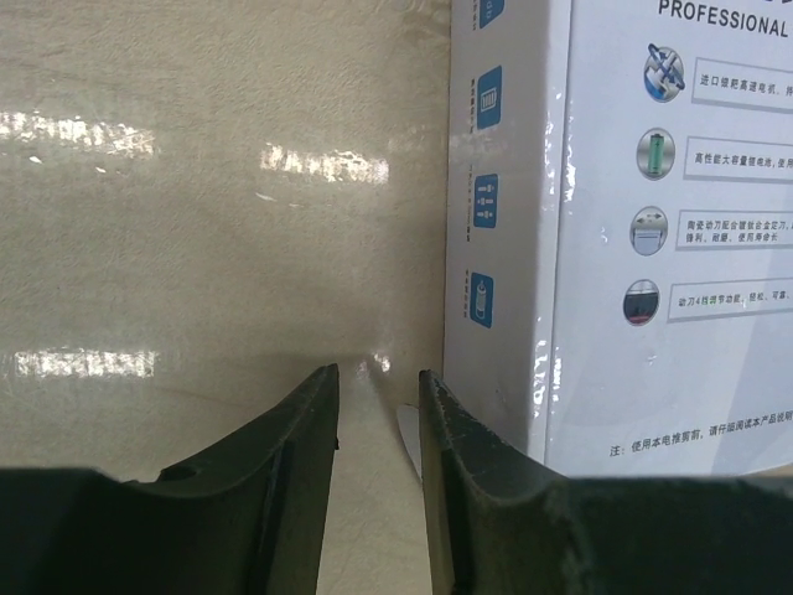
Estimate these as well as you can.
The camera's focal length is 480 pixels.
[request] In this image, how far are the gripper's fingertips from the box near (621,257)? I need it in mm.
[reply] Around 78 millimetres.
